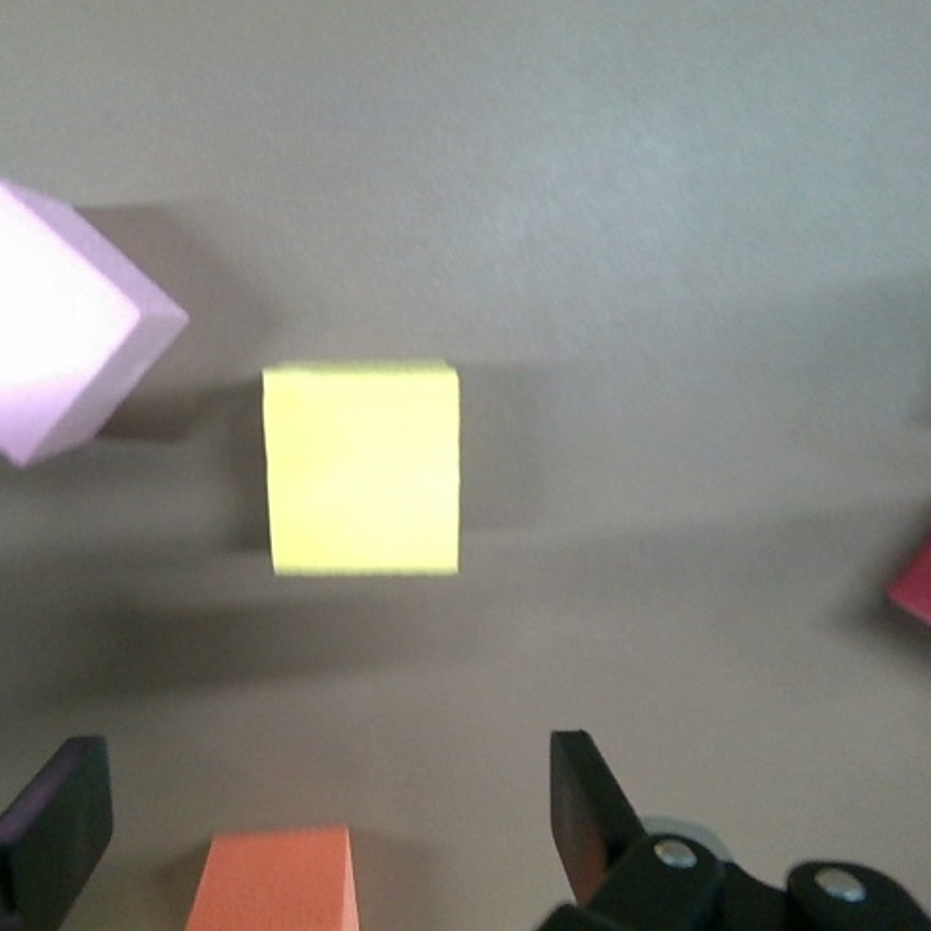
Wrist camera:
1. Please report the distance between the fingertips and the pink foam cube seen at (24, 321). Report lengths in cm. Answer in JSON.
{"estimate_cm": 15.4}
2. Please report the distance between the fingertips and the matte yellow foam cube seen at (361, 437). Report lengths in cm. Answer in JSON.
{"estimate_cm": 9.7}
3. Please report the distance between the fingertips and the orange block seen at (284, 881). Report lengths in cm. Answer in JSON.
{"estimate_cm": 16.8}
